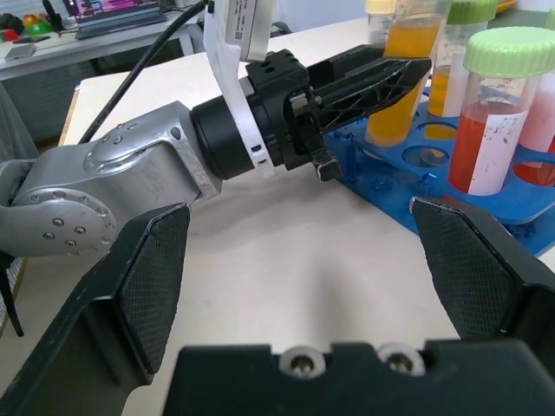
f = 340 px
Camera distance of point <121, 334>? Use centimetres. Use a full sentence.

In camera coordinates, point <121, 334> has a depth of 6.4 cm.

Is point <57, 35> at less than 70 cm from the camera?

no

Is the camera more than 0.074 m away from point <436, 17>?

yes

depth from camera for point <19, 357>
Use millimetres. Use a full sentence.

Looking through the camera, point <19, 357> is about 186 mm away.

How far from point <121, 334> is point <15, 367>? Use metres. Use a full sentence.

Point <15, 367> and point <121, 334> sit about 0.174 m from each other.

